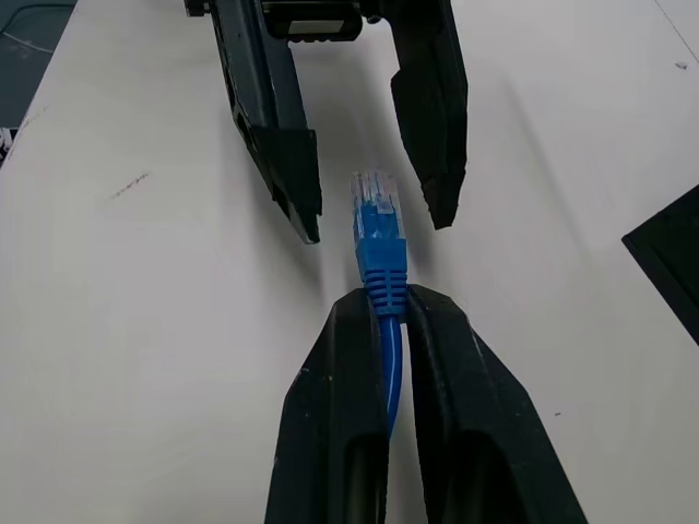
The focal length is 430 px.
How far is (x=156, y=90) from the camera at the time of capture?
0.18m

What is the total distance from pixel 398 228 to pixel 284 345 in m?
0.06

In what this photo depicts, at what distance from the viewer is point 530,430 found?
0.06m

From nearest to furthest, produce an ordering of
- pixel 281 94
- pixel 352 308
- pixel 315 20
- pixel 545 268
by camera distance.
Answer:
1. pixel 352 308
2. pixel 281 94
3. pixel 315 20
4. pixel 545 268

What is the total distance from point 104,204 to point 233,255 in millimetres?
51

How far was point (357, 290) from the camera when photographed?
9.6cm

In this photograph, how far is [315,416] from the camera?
2.48 inches

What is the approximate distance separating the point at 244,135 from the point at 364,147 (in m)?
0.07

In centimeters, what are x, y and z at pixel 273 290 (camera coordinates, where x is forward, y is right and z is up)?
(14.8, -2.4, -1.0)

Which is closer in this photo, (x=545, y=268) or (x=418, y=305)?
(x=418, y=305)

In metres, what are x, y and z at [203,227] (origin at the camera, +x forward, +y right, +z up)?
(0.156, -0.051, 0.012)

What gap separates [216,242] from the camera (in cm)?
15.3

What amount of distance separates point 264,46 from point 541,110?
0.17 m

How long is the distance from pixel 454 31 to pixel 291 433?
0.12m

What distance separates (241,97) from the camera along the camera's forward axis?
0.11 m

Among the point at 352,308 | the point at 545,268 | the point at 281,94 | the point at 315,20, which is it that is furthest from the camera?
the point at 545,268

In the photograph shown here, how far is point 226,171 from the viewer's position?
169 mm

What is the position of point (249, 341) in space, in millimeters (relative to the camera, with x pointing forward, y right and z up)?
(138, -30, -25)

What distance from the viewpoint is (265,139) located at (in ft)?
0.36

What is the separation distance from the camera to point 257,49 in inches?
4.19

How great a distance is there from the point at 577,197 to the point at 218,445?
7.21 inches

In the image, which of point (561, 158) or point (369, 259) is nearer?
point (369, 259)

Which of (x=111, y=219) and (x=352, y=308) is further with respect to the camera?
(x=111, y=219)
